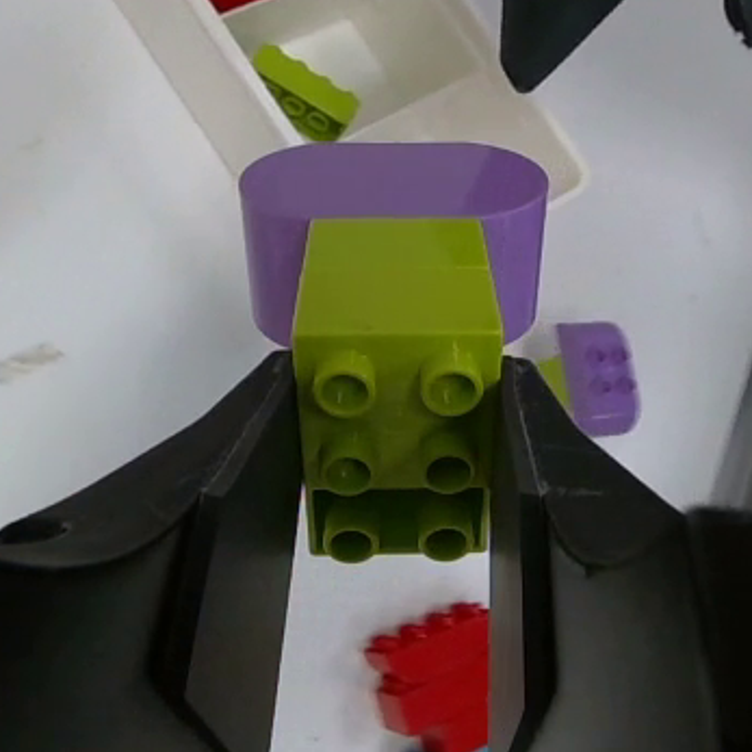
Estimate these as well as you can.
If this photo were converted to a disparity image with closer points shown lighter, which would be darker, the lime green brick located at (x=397, y=323) or the purple rounded brick located at (x=603, y=393)?
The purple rounded brick.
Does the lime green brick located at (x=397, y=323) fall short of being as close to the camera as the purple rounded brick located at (x=603, y=393)?
No.
If the robot exchanged the positions of the lime green brick located at (x=397, y=323) and the purple rounded brick located at (x=603, y=393), would the lime green brick located at (x=397, y=323) appear on the left or right of the purple rounded brick located at (x=603, y=393)?
Right.
If columns are counted from the image's right edge, is the lime green brick located at (x=397, y=323)'s column number minus the purple rounded brick located at (x=603, y=393)'s positive or negative?
Positive.
